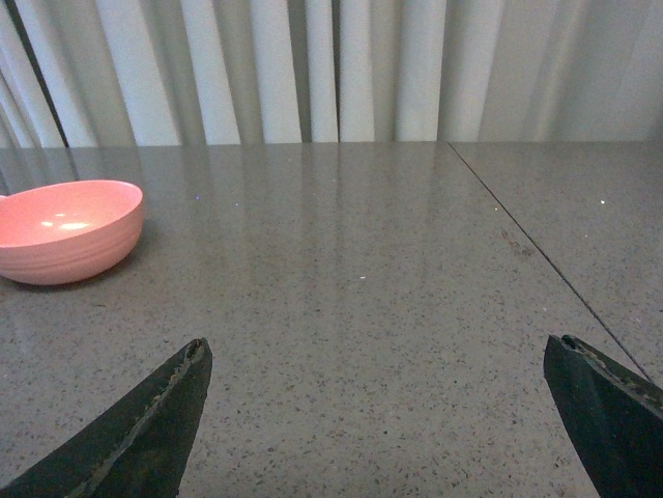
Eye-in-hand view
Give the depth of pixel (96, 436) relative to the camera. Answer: 0.067 m
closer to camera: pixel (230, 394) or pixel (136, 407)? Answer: pixel (136, 407)
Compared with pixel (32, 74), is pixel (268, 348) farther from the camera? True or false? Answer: false
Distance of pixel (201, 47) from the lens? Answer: 0.638 m
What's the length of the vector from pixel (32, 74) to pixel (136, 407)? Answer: 0.813 m
